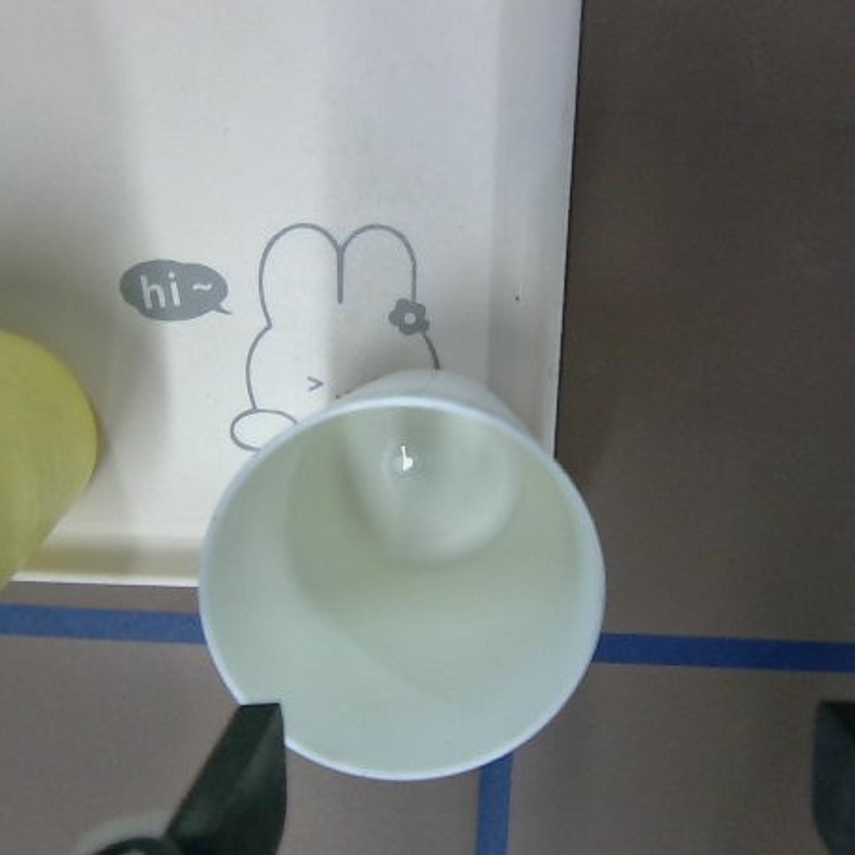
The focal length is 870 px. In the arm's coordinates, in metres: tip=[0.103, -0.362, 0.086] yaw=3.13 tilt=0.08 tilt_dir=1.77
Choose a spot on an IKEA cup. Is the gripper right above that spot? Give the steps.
IKEA cup: pixel (400, 587)
Going straight down, the gripper lands at: (552, 688)
Error right in the picture: about -0.037 m
Error up in the picture: about -0.005 m, after correcting for the viewing angle (in raw pixels, the point is above the landing spot)
Picture right, in the arm's axes = (cos(yaw), sin(yaw)) = (cos(3.13), sin(3.13)) = (-1.000, 0.012)
Picture up, in the arm's axes = (-sin(yaw), cos(yaw)) = (-0.012, -1.000)
Move = error right * picture right + error up * picture up = -0.037 * (-1.000, 0.012) + (-0.005) * (-0.012, -1.000) = (0.037, 0.005) m
New position = tip + move = (0.103, -0.362) + (0.037, 0.005) = (0.140, -0.357) m
Length of the move = sqrt(0.037^2 + 0.005^2) = 0.037 m
Lined up (within 0.02 m)? 0.037 >= 0.02, so no
